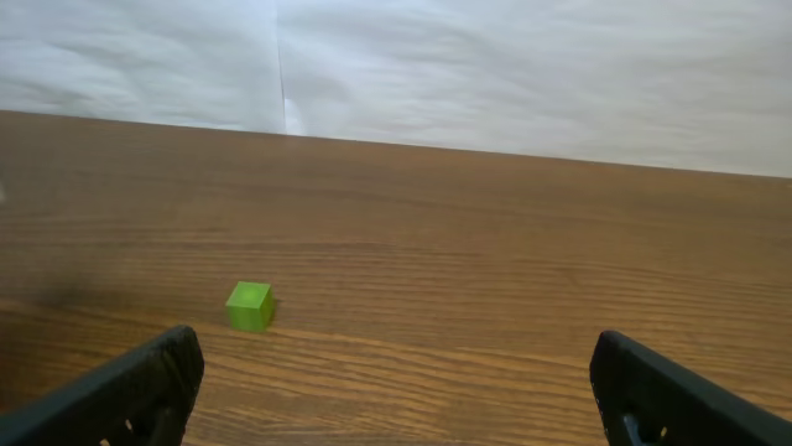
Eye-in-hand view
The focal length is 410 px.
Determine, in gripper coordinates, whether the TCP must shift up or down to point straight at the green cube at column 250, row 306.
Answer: down
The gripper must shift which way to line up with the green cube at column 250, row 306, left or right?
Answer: left
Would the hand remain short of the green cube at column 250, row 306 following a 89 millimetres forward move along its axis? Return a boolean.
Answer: true
